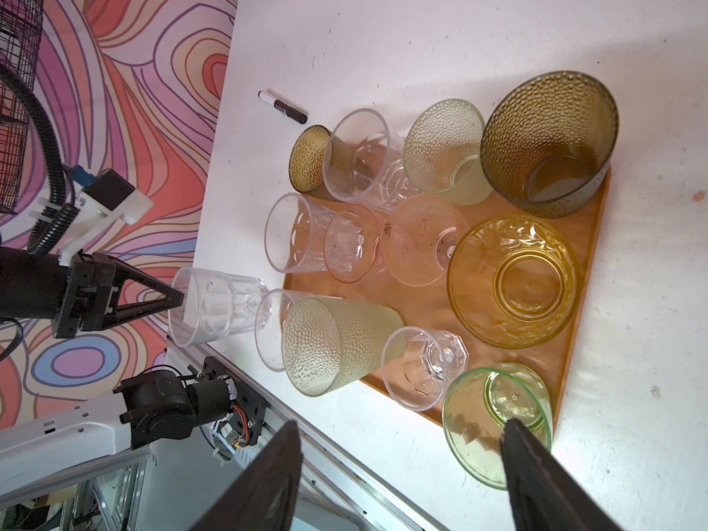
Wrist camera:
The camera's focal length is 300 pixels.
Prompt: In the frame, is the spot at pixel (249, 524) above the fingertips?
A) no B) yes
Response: A)

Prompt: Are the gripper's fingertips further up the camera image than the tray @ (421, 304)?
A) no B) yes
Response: A)

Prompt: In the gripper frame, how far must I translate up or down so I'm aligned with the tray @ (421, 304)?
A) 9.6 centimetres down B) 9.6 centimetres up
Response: A)

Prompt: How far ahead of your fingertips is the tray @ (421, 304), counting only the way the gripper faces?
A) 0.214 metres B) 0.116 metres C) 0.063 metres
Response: A)

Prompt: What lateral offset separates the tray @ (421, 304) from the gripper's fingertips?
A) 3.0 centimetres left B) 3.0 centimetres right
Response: B)

